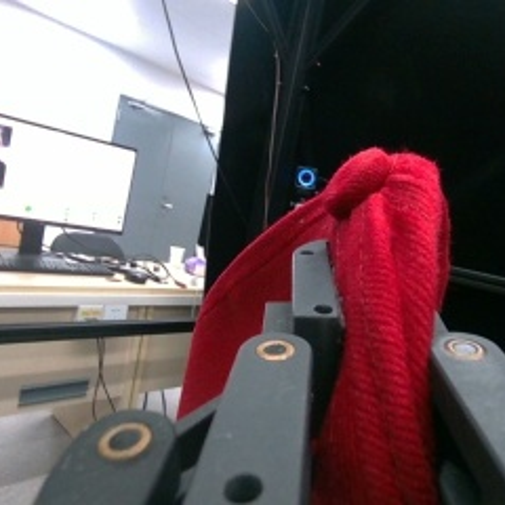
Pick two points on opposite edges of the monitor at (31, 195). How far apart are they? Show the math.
True size ≈ 40.3 cm
Edges: (21, 233), (49, 129)
Size in pixels = sqrt((49 - 21)^2 + (233 - 129)^2) = 108 px
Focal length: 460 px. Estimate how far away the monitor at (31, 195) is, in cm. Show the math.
Distance = focal length * true size / size in pixels = 460 * 40.3 / 108 = 171.6 cm
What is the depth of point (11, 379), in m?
1.364
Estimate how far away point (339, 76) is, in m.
1.445
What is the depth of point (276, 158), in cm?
152.9
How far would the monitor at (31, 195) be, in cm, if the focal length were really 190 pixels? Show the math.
Distance = focal length * true size / size in pixels = 190 * 40.3 / 108 = 70.9 cm
